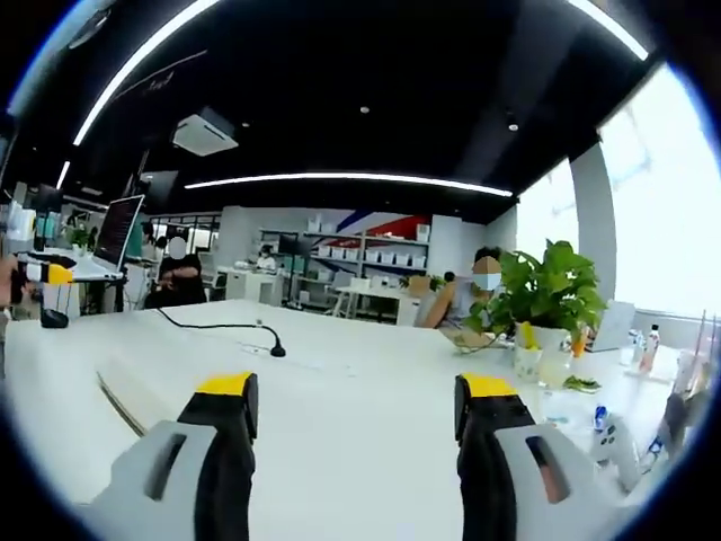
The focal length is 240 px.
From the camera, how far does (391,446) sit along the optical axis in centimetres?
22.9

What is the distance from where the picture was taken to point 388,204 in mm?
5172

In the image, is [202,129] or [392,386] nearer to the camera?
[392,386]

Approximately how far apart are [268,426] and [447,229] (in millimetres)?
5224

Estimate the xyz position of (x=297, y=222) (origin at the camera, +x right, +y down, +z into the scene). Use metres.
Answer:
(-1.380, -1.103, 5.312)

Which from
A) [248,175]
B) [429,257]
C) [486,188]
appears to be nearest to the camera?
[486,188]

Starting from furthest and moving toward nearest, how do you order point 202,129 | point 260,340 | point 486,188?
1. point 486,188
2. point 202,129
3. point 260,340

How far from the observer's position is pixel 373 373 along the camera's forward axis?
47.0cm

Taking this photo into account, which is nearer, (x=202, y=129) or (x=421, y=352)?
(x=421, y=352)

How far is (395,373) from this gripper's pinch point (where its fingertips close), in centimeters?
39.6

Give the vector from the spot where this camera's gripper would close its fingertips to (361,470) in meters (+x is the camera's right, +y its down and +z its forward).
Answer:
(-0.008, 0.155, 0.056)

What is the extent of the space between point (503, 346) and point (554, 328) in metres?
0.324

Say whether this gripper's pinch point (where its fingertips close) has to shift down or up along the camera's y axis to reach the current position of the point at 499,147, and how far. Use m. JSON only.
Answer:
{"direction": "up", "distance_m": 1.625}

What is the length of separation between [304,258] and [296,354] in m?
3.594

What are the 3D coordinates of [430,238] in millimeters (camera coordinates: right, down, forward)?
(1578, -686, 4918)

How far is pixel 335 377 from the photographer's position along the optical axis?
1.409 ft

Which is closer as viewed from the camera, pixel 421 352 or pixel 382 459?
pixel 382 459

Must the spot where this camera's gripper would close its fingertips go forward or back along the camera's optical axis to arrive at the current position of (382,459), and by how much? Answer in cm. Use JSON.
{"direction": "forward", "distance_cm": 7.7}

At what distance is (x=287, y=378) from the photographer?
0.391 metres

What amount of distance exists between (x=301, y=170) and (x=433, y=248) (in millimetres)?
3073

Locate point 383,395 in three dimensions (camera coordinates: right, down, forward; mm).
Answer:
(46, 218, 373)

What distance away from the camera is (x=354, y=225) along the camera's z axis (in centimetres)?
524.6

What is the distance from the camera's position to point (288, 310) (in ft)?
3.496

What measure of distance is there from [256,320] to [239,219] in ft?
17.391

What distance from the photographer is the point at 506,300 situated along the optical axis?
57.0cm

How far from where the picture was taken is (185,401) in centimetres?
22.7

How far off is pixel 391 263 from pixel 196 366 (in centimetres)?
472.1
